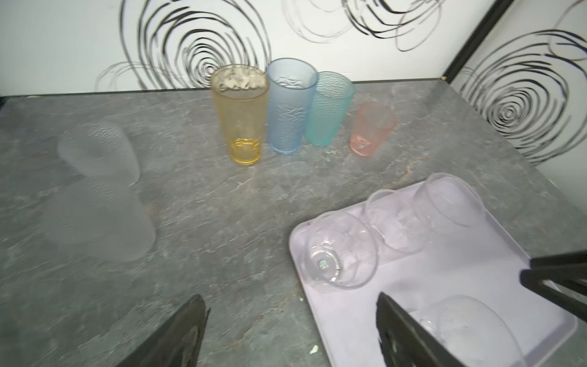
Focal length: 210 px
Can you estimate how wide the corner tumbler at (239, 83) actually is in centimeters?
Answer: 7.3 centimeters
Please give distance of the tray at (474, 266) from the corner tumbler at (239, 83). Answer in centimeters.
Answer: 46.9 centimeters
